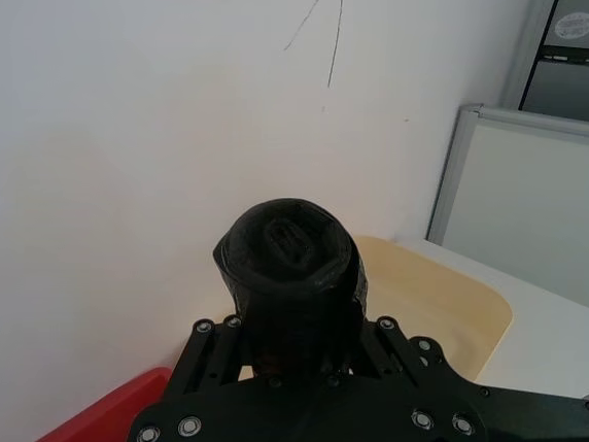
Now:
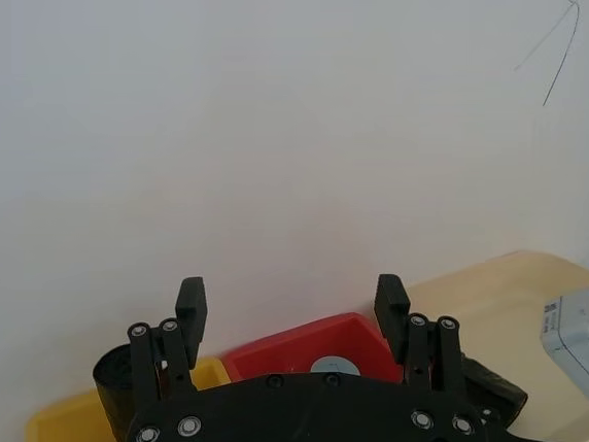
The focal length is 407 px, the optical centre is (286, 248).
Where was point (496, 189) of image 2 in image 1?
[299, 185]
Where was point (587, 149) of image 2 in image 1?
[382, 128]
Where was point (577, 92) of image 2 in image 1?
[359, 70]
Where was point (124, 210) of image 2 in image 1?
out of view
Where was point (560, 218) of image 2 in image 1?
[372, 199]
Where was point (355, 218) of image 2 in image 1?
[121, 262]
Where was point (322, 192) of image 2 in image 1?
[50, 243]
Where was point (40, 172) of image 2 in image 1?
out of view
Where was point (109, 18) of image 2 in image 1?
out of view
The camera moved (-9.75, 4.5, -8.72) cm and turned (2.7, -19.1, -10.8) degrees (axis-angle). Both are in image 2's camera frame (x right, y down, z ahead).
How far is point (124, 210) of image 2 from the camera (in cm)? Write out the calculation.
Same point in image 1: out of view, so can't triangulate
Estimated depth ≈ 31.2 cm
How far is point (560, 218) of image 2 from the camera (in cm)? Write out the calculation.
Same point in image 1: (372, 199)
Lens distortion: small
Corrected for the turn = (372, 199) rotated by (-2.7, 19.1, 10.8) degrees = (537, 246)
Shift in y = 246 - 218 = 28 px
Pixels from centre = 246 - 248 = -2 px
Depth = (focal length × move down - pixels from centre × move ahead) / shift = (407 × 4.5 - (-2) × (-8.72)) / 28 = (1831.5 - 17.44) / 28 = 1814.06 / 28 = 64.8 cm
